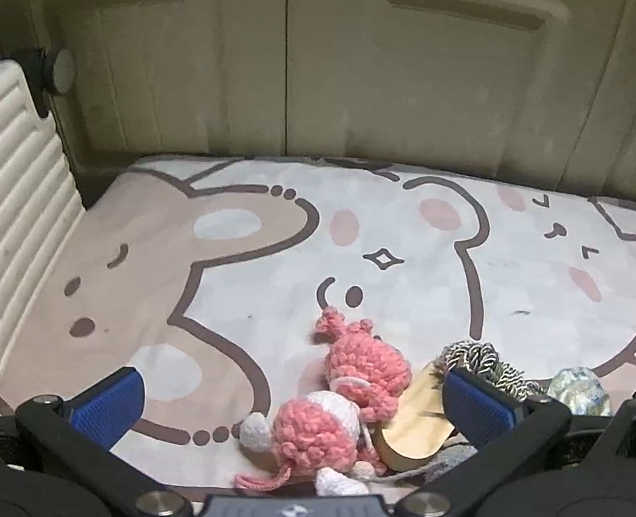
point (x=424, y=8)-point (x=323, y=110) closer to camera: point (x=424, y=8)
point (x=410, y=469)-point (x=50, y=236) closer to camera: point (x=410, y=469)
camera-to-point (x=188, y=265) distance (cm): 40.2
point (x=246, y=37) depth (cm): 42.1
camera-to-point (x=386, y=466) distance (cm): 27.6
Distance (point (x=410, y=469), point (x=323, y=110)) (cm): 37.2
